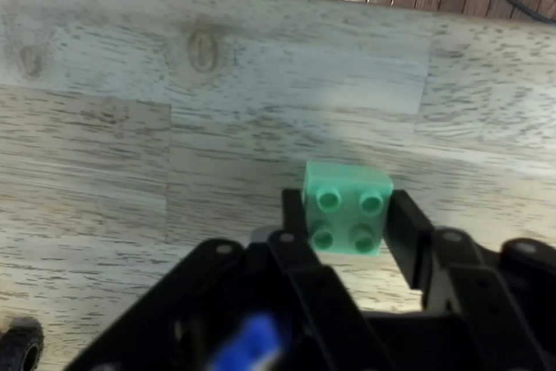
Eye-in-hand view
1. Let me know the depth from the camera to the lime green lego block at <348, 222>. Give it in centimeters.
16.0 cm
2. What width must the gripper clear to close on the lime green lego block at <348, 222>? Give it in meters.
0.031 m
